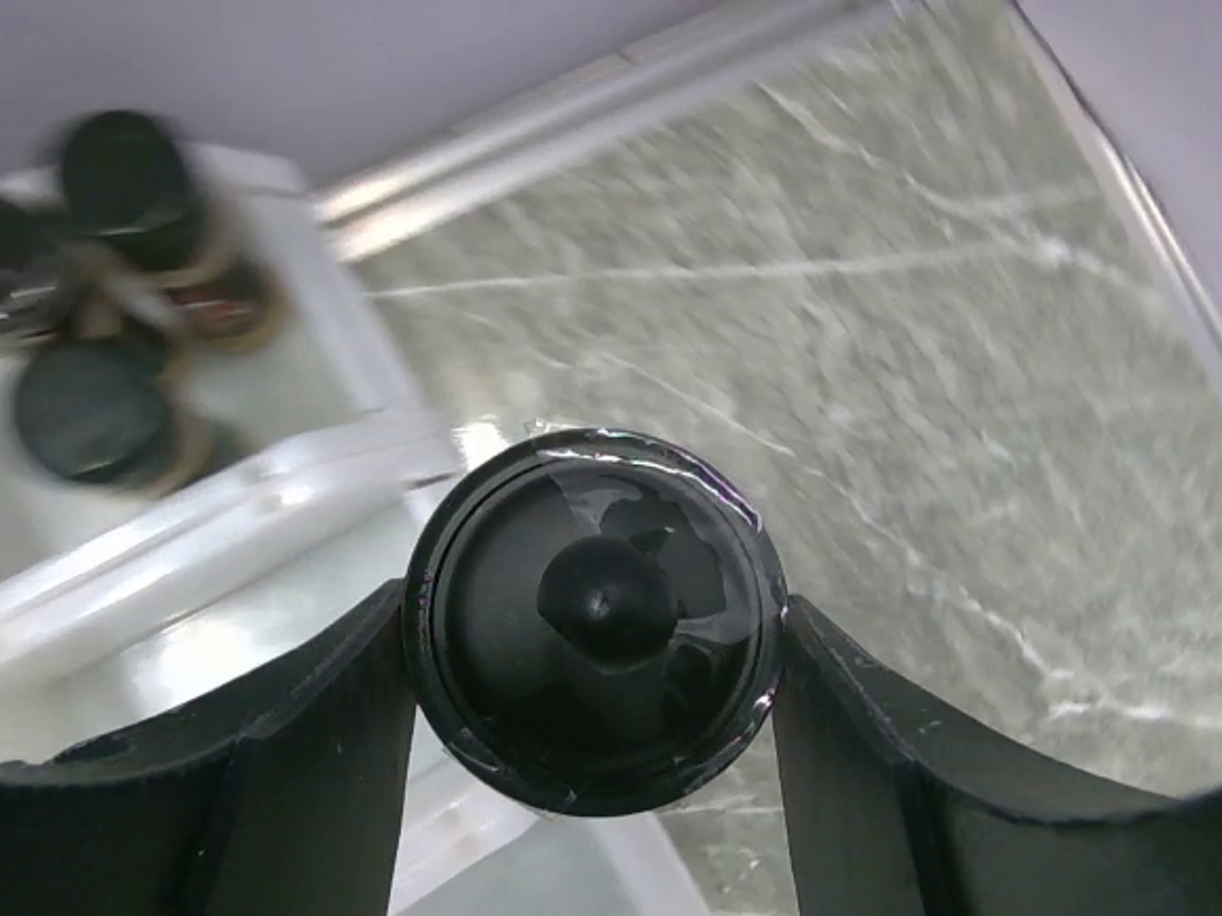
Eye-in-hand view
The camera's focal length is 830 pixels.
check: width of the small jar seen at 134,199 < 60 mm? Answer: Yes.
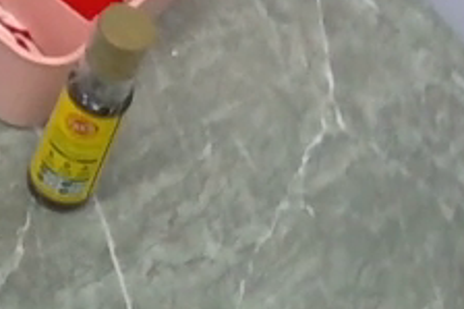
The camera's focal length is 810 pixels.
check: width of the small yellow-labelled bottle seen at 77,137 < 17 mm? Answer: No.
